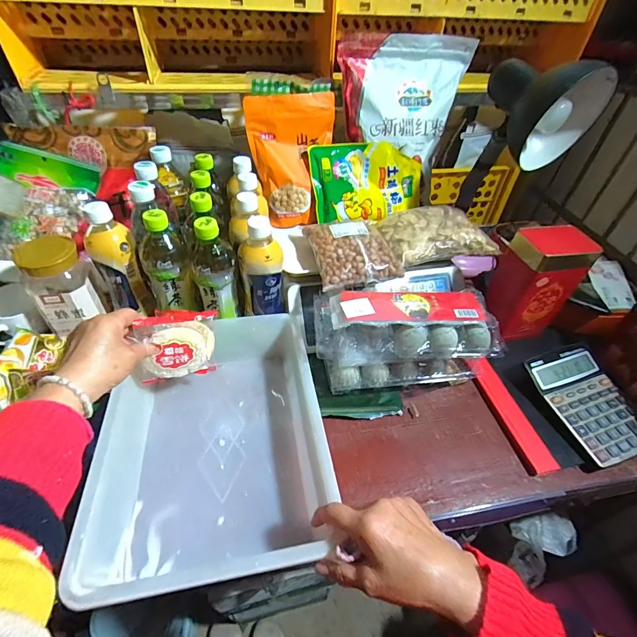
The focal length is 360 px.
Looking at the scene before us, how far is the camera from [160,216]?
1.574 feet

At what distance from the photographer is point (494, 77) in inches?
24.47

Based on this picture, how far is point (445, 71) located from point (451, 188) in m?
0.29

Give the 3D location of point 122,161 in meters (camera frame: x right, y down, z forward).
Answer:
(-0.343, -0.274, 0.625)

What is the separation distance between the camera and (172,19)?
0.66 m

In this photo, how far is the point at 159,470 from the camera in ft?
1.44

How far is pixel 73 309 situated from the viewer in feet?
1.73

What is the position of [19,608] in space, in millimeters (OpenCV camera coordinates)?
(-185, 180, 221)

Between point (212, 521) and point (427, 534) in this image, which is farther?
point (212, 521)

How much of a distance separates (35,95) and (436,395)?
0.79 metres

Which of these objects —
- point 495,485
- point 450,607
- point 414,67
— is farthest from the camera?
point 414,67

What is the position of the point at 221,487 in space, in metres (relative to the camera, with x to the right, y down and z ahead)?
(-0.117, 0.204, 0.430)

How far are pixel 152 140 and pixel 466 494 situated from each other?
736mm

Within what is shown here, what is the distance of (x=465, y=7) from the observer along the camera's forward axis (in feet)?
2.18

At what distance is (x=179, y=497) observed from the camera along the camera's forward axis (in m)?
0.42

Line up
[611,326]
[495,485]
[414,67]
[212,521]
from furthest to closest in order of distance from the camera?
[414,67]
[611,326]
[495,485]
[212,521]

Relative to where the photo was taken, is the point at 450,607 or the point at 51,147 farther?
the point at 51,147

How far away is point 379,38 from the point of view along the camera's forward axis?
609mm

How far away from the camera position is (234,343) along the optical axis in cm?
56.4

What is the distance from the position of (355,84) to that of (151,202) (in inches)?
16.05

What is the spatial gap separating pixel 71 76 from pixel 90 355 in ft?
1.87

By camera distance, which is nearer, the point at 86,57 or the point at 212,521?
the point at 212,521

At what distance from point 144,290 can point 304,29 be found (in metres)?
0.60
